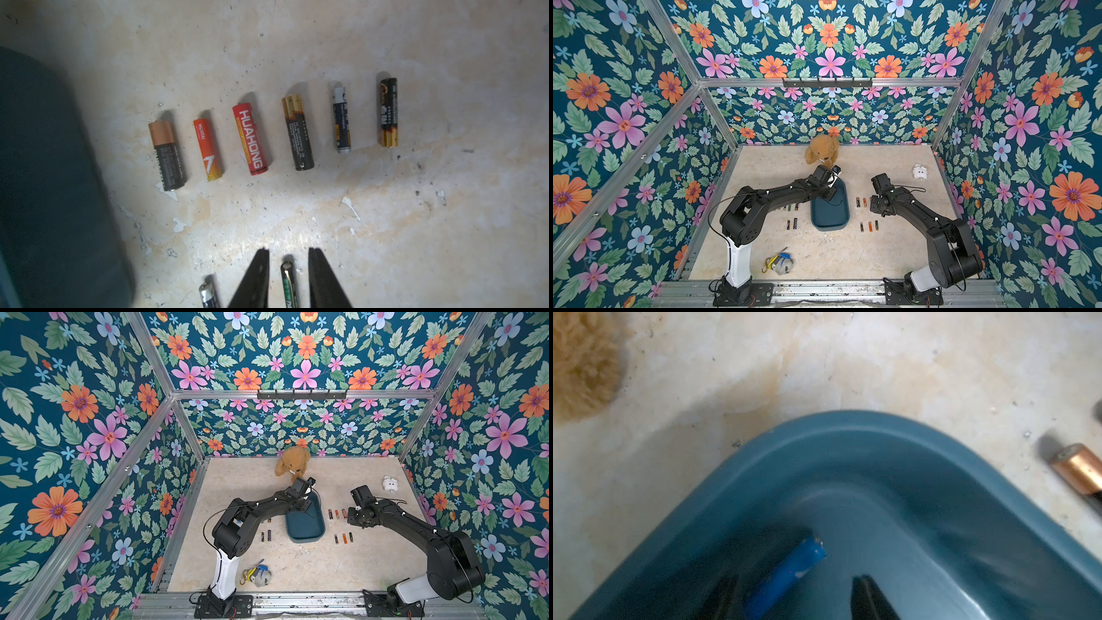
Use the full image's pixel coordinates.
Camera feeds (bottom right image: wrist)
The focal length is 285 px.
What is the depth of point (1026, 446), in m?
0.134
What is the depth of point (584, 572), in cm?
13.7
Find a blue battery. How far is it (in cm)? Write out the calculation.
Location: (784, 580)
Edges: (745, 614), (821, 541)
Span in the image = sqrt((821 - 745)^2 + (614 - 541)^2) = 105 px
Actual span: about 4.3 cm
Distance = focal length * actual span / span in the image = 285 * 4.3 / 105 = 11.7 cm
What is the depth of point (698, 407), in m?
0.151
